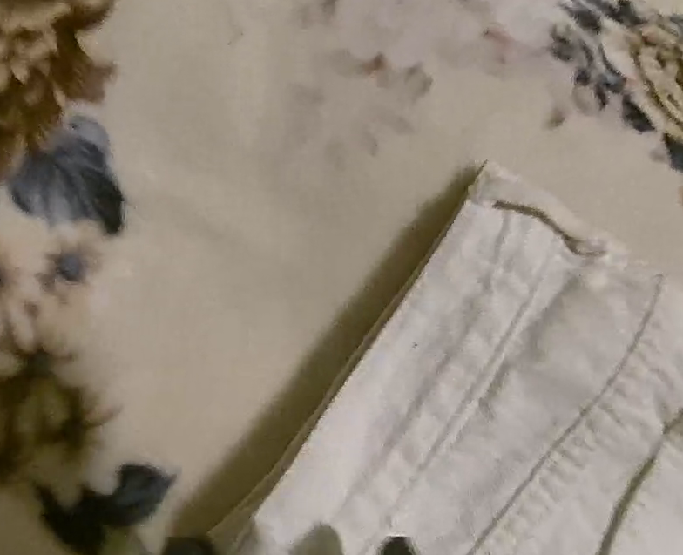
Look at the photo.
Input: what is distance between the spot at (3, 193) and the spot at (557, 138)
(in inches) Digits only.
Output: 9.3
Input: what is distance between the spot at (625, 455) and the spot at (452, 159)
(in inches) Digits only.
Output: 5.2
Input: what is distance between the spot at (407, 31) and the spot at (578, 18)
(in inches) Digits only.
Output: 4.3
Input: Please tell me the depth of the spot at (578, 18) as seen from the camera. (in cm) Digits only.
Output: 25.8
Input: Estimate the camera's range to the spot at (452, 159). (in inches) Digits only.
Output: 8.4
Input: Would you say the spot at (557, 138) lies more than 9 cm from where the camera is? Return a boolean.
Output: true
